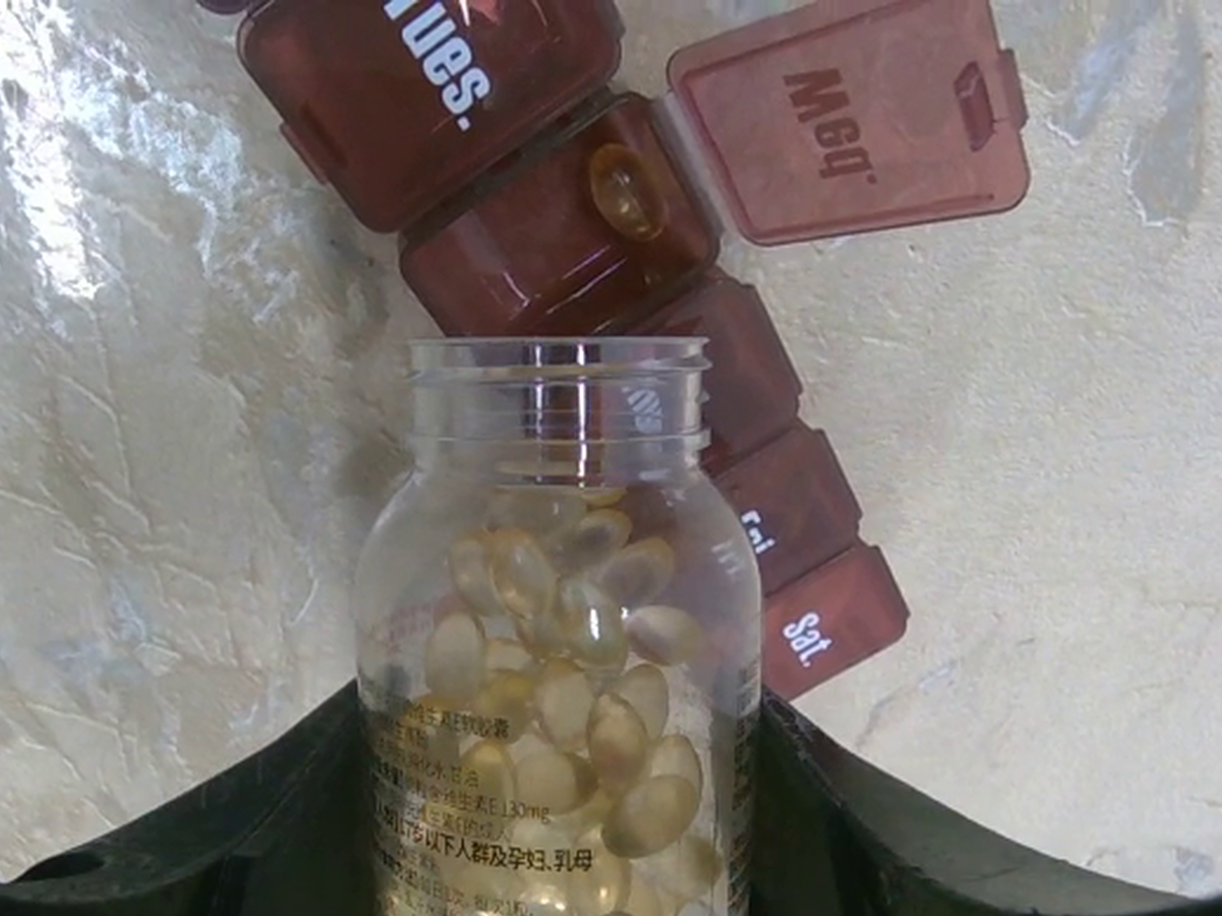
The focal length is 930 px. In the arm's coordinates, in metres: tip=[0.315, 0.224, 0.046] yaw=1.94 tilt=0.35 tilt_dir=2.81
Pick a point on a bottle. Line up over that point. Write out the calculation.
Bottle: pixel (561, 594)
Spot straight below the gripper: (563, 691)
Gap right in the picture ≈ -0.007 m
Gap up in the picture ≈ 0.042 m
Picture right, in the arm's axes = (cos(yaw), sin(yaw)) = (cos(1.94), sin(1.94)) = (-0.361, 0.933)
Picture up, in the arm's axes = (-sin(yaw), cos(yaw)) = (-0.933, -0.361)
Move = gap right × picture right + gap up × picture up = -0.007 × (-0.361, 0.933) + 0.042 × (-0.933, -0.361) = (-0.037, -0.022) m
Goal = tip + move = (0.315, 0.224) + (-0.037, -0.022) = (0.278, 0.202) m
Distance to move = √((-0.037)² + (-0.022)²) = 0.043 m
Lined up before moving (within 0.02 m)? 0.043 ≥ 0.02, so no
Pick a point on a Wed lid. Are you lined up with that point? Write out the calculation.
Wed lid: pixel (839, 116)
Spot straight below the gripper: (563, 691)
Gap right in the picture ≈ 0.032 m
Gap up in the picture ≈ 0.084 m
Picture right, in the arm's axes = (cos(yaw), sin(yaw)) = (cos(1.94), sin(1.94)) = (-0.361, 0.933)
Picture up, in the arm's axes = (-sin(yaw), cos(yaw)) = (-0.933, -0.361)
Move = gap right × picture right + gap up × picture up = 0.032 × (-0.361, 0.933) + 0.084 × (-0.933, -0.361) = (-0.090, 0.000) m
Goal = tip + move = (0.315, 0.224) + (-0.090, 0.000) = (0.225, 0.224) m
Distance to move = √((-0.090)² + 0.000²) = 0.090 m
Lined up (within 0.02 m)? 0.090 ≥ 0.02, so no
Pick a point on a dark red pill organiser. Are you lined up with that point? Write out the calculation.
Dark red pill organiser: pixel (561, 206)
Spot straight below the gripper: (563, 691)
Gap right in the picture ≈ 0.004 m
Gap up in the picture ≈ 0.071 m
Picture right, in the arm's axes = (cos(yaw), sin(yaw)) = (cos(1.94), sin(1.94)) = (-0.361, 0.933)
Picture up, in the arm's axes = (-sin(yaw), cos(yaw)) = (-0.933, -0.361)
Move = gap right × picture right + gap up × picture up = 0.004 × (-0.361, 0.933) + 0.071 × (-0.933, -0.361) = (-0.068, -0.022) m
Goal = tip + move = (0.315, 0.224) + (-0.068, -0.022) = (0.247, 0.202) m
Distance to move = √((-0.068)² + (-0.022)²) = 0.071 m
Lined up (within 0.02 m)? 0.071 ≥ 0.02, so no
